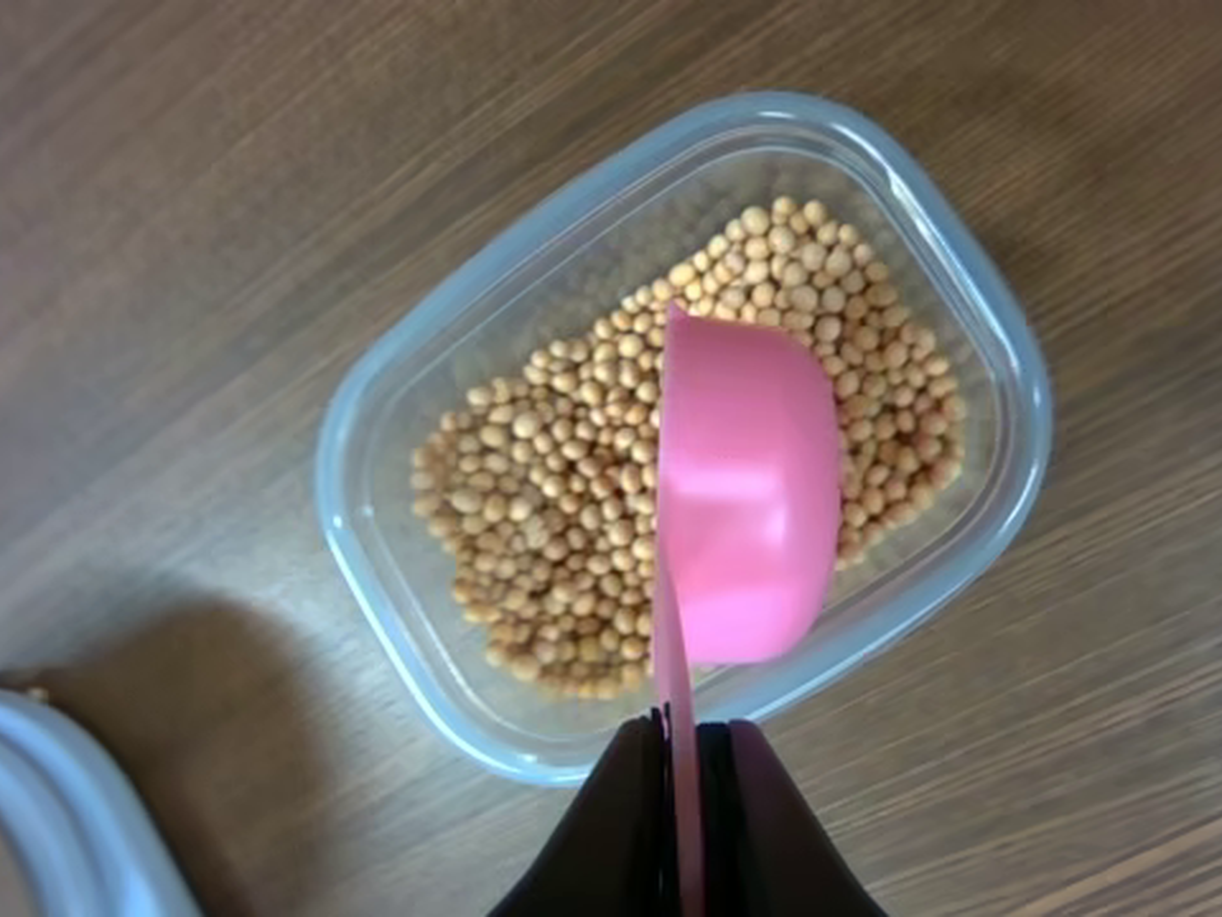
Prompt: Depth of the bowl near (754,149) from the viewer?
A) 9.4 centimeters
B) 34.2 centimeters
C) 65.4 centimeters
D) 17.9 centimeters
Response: D

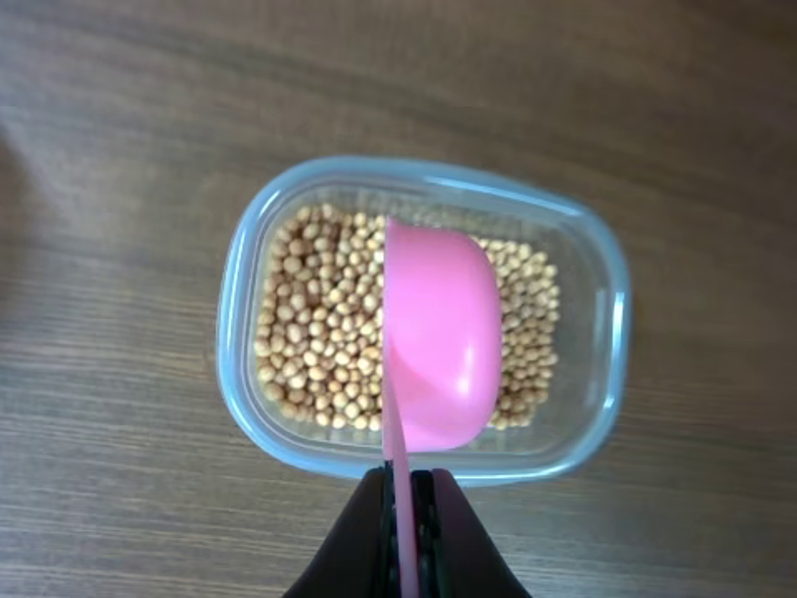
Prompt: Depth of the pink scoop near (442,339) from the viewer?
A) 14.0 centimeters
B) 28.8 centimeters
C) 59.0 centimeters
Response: A

